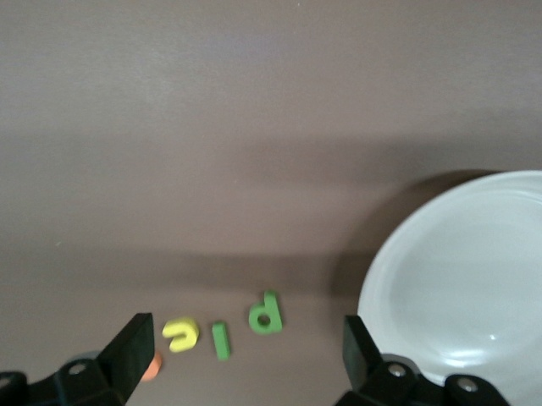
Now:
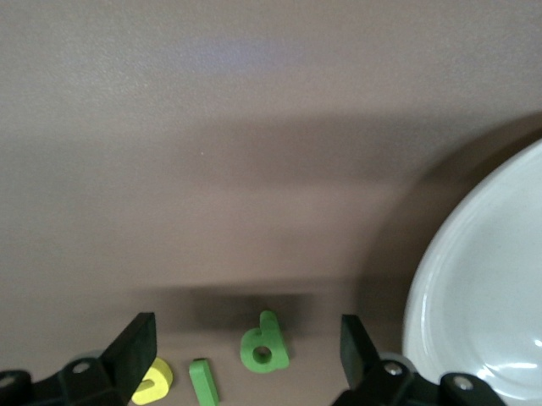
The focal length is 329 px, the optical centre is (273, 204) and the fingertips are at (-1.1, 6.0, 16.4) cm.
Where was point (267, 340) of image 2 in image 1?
[268, 310]
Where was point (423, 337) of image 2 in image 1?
[374, 313]
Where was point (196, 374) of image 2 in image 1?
[217, 332]
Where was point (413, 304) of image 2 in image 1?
[368, 288]
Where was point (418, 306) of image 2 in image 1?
[371, 290]
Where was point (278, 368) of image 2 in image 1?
[274, 331]
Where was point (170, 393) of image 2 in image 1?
[197, 345]
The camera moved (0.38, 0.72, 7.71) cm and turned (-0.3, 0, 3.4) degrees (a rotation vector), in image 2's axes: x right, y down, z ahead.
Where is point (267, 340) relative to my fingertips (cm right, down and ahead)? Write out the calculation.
Same point in image 1: (268, 310)
Lens distortion: small
With the camera's turn undone = (268, 310) rotated by (0.3, 0, -3.4) degrees = (274, 308)
Shift in y = 308 - 340 = -32 px
Pixels from centre = 308 - 204 = 104 px
Depth = (focal length * move down - pixels from centre * move ahead) / shift = (329 * 0.72 - 104 * 7.71) / (-32) = (236.88 - 801.84) / (-32) = -564.96 / (-32) = 17.7 cm
Right of the camera = (x - centre x) * depth / focal length = (267 - 273) * 17.7 / 329 = -0.3 cm
Down from the camera = (y - centre y) * depth / focal length = (340 - 204) * 17.7 / 329 = 7.3 cm
Offset = (right, down, depth) - fingertips = (-0.3, 7.3, 17.7) - (-1.1, 6.0, 16.4) = (0.8, 1.3, 1.3) cm
Between the fingers? maybe
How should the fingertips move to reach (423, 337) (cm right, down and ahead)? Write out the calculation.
Same point in image 1: (374, 313)
Lens distortion: small
With the camera's turn undone = (374, 313) rotated by (0.3, 0, -3.4) degrees = (380, 305)
Shift in x = 380 - 423 = -43 px
Pixels from centre = 380 - 273 = 107 px
Depth = (focal length * move right - pixels from centre * move ahead) / shift = (329 * 0.38 - 107 * 7.71) / (-43) = (125.02 - 824.97) / (-43) = -699.95 / (-43) = 16.3 cm
Right of the camera = (x - centre x) * depth / focal length = (423 - 273) * 16.3 / 329 = 7.4 cm
Down from the camera = (y - centre y) * depth / focal length = (337 - 204) * 16.3 / 329 = 6.6 cm
Offset = (right, down, depth) - fingertips = (7.4, 6.6, 16.3) - (-1.1, 6.0, 16.4) = (8.5, 0.6, -0.1) cm
Between the fingers? no
